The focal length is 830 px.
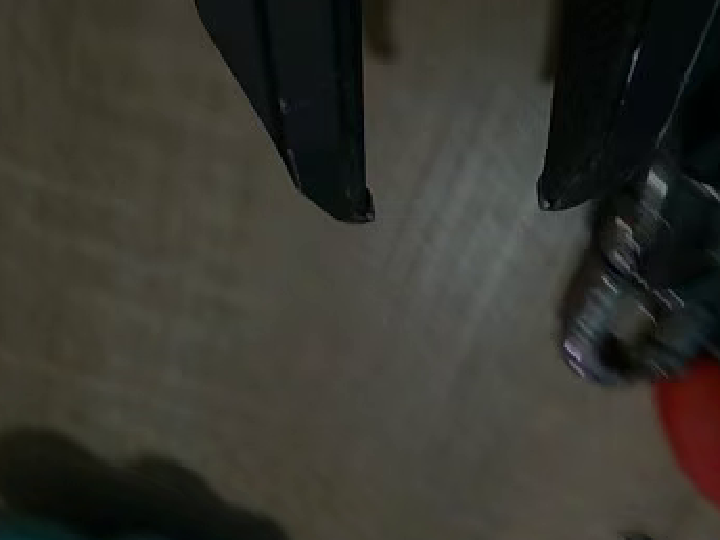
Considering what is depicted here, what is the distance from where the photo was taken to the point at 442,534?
185mm

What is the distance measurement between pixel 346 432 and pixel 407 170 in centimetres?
6.0

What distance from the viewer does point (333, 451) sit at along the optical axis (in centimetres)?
17.8

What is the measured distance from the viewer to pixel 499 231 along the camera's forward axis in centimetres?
14.8

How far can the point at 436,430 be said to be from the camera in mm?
171

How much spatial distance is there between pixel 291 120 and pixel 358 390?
0.305 feet

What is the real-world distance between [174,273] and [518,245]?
6.5 cm

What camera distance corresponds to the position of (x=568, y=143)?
0.335 feet

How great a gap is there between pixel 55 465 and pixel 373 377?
0.08 m

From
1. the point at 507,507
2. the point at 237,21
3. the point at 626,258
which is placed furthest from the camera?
the point at 507,507

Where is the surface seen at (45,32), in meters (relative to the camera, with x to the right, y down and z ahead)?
(-0.052, -0.039, 0.142)

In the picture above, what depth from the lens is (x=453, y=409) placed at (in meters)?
0.17

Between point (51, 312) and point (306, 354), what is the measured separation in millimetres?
53

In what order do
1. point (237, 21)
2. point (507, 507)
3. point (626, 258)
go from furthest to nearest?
point (507, 507)
point (626, 258)
point (237, 21)

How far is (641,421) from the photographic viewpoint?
0.533 ft

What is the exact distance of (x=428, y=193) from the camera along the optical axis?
14.7 centimetres

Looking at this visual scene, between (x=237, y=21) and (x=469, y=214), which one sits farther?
(x=469, y=214)

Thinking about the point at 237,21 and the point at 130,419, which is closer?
the point at 237,21

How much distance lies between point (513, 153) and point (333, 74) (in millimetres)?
68

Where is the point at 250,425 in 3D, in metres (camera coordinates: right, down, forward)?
(-0.024, 0.033, 0.179)

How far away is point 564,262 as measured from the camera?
0.15 meters

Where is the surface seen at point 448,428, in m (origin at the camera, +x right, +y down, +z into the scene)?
(0.018, 0.032, 0.170)
